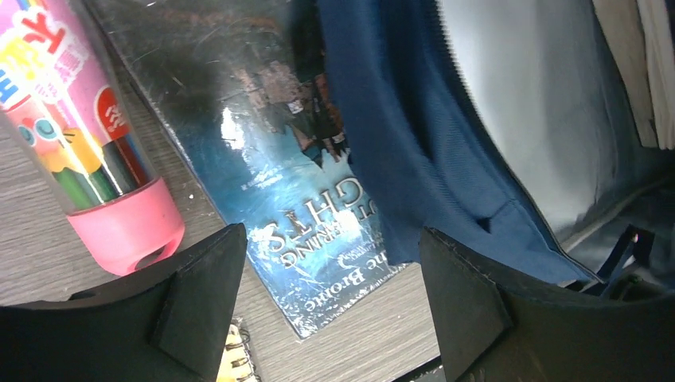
[INFO] range to the blue paperback @ (302,199): 20.1 centimetres
[INFO] the pink-capped crayon tube @ (87,134) depth (from camera): 13.9 centimetres
[INFO] nearer the camera, point (83,72) or point (235,167): Point (83,72)
[INFO] camera-to-point (323,108) distance: 19.4 centimetres
[INFO] closest to lens, point (193,352) or point (119,56): Point (193,352)
